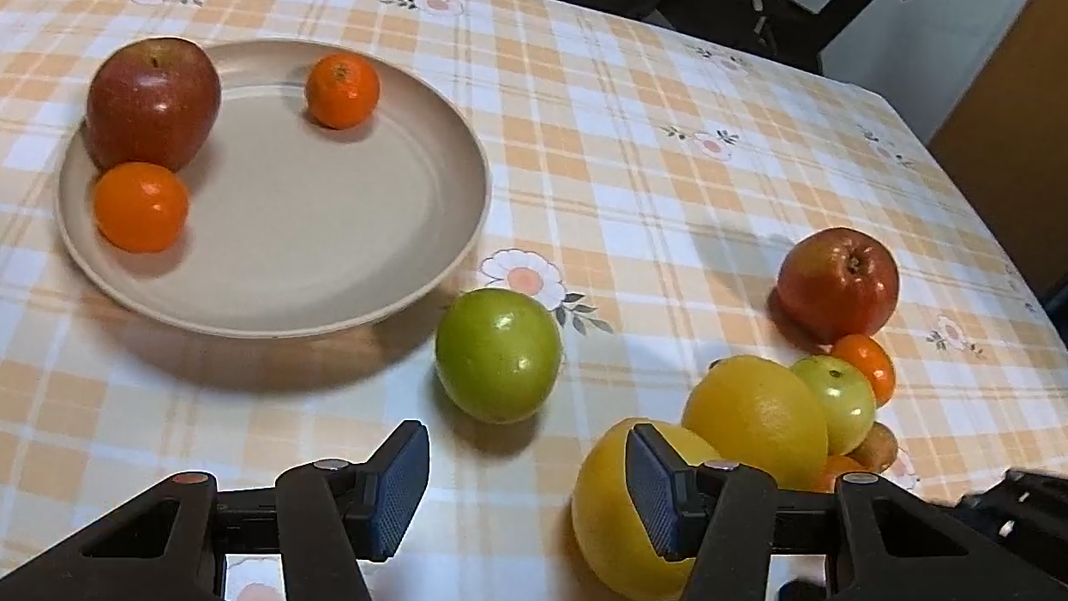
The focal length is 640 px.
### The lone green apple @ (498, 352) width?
4.5 centimetres.

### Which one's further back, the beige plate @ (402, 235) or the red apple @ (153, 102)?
The beige plate.

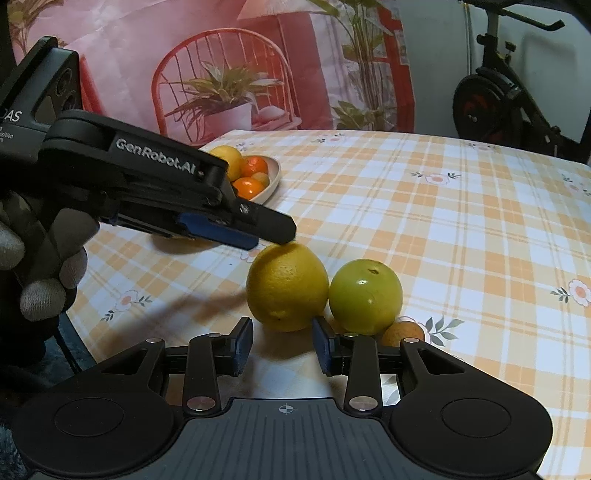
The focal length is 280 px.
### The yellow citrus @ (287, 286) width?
4.8 centimetres.

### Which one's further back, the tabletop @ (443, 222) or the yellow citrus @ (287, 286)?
The tabletop.

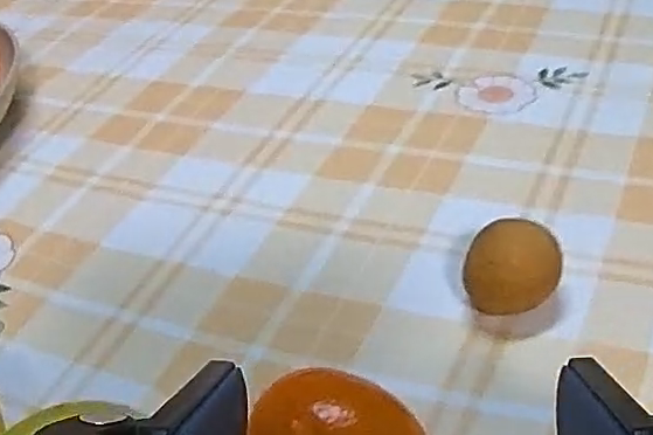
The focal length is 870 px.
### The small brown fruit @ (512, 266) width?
2.8 centimetres.

